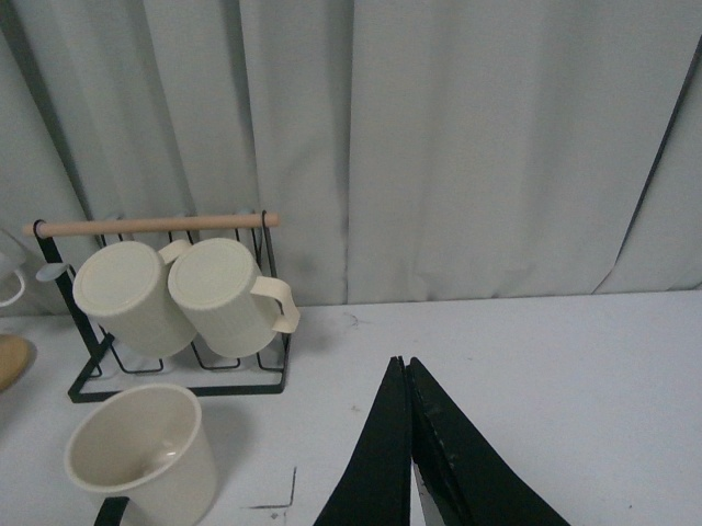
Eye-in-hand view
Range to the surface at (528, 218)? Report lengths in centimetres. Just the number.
49.8
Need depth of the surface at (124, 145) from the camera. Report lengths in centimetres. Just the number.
42.6
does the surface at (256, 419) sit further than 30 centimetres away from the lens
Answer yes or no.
Yes
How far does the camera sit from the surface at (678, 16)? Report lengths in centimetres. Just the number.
37.0
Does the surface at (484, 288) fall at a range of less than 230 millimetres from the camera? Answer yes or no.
No
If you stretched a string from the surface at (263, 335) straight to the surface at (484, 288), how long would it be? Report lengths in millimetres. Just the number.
306
